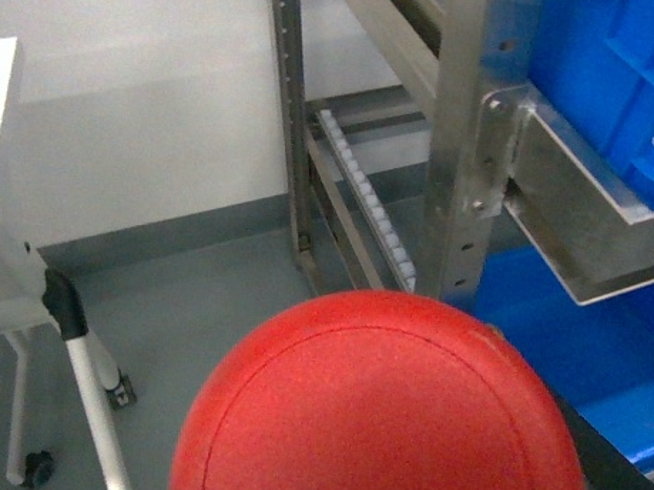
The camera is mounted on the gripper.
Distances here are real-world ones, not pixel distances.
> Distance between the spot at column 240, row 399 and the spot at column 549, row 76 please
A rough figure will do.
Around 47 centimetres.
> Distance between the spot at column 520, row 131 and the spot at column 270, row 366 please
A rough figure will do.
Around 44 centimetres.
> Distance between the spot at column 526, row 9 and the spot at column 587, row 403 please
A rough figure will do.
Around 67 centimetres.
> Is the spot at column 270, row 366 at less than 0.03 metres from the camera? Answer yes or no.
No.
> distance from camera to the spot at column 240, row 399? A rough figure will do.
Around 7 centimetres.
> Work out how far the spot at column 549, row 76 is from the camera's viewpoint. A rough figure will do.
Around 47 centimetres.
